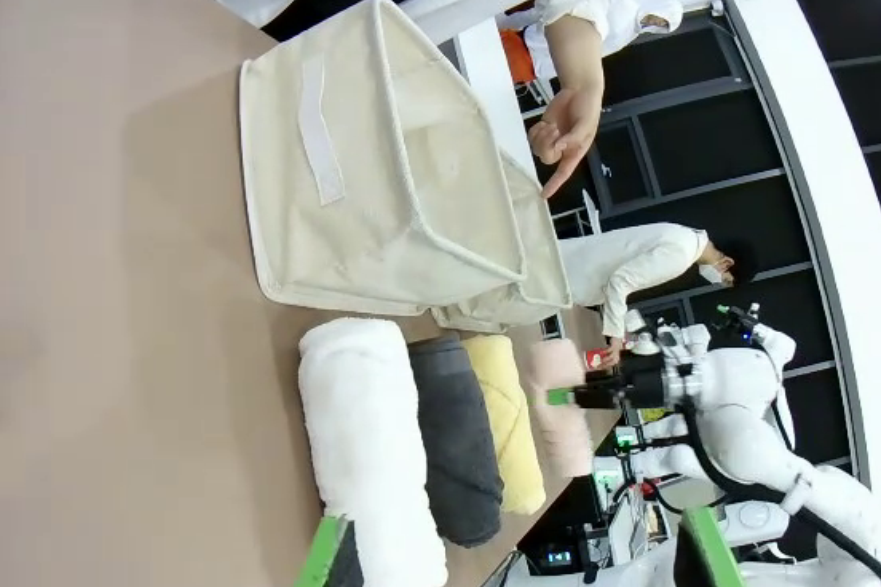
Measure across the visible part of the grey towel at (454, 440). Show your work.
True size ≈ 20.1 cm
Opposite edges: (434, 341), (476, 544)
Size in the image = √((476 - 434)² + (544 - 341)²) = 207 px
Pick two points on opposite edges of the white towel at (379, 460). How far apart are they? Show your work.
True size ≈ 8.1 cm
Opposite edges: (314, 472), (422, 453)
Size in the image = √((422 - 314)² + (472 - 453)²) = 110 px
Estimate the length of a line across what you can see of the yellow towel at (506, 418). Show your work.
True size ≈ 21.9 cm
Opposite edges: (486, 337), (529, 512)
Size in the image = √((529 - 486)² + (512 - 337)²) = 180 px
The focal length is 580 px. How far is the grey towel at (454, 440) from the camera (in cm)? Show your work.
Depth = focal length × true size / size in the image = 580 × 20.1 / 207 = 56.3 cm
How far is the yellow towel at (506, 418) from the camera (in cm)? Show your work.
Depth = focal length × true size / size in the image = 580 × 21.9 / 180 = 70.6 cm
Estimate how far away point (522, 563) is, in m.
1.178
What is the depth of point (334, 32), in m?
0.379
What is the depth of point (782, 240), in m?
3.711
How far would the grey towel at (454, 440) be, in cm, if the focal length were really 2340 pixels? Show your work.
Depth = focal length × true size / size in the image = 2340 × 20.1 / 207 = 227.2 cm
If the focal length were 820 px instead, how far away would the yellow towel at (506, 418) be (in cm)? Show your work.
Depth = focal length × true size / size in the image = 820 × 21.9 / 180 = 99.8 cm
